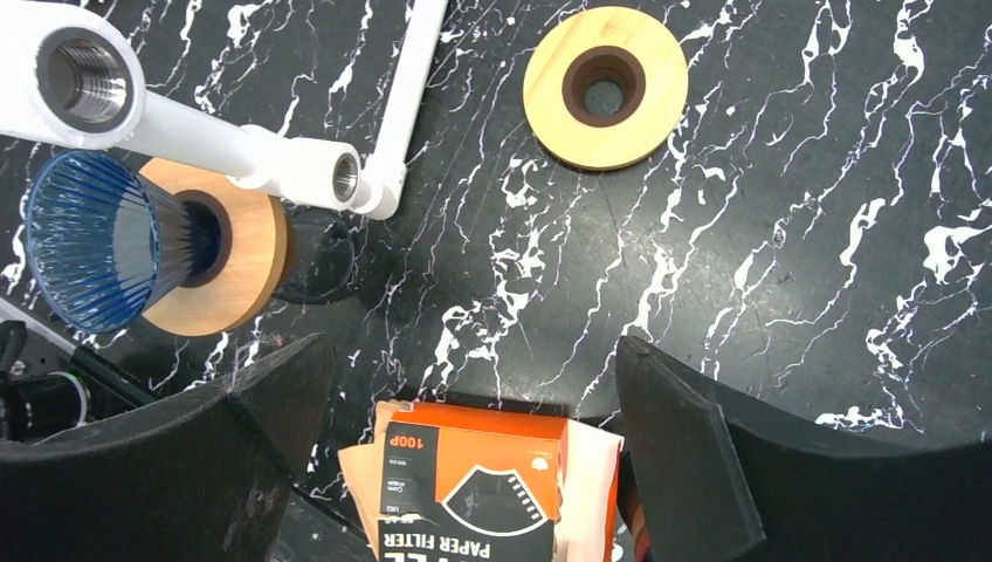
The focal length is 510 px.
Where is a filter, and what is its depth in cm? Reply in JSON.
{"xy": [122, 240], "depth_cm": 30.5}
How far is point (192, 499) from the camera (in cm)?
8.0
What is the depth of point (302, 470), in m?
0.124
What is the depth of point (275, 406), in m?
0.110
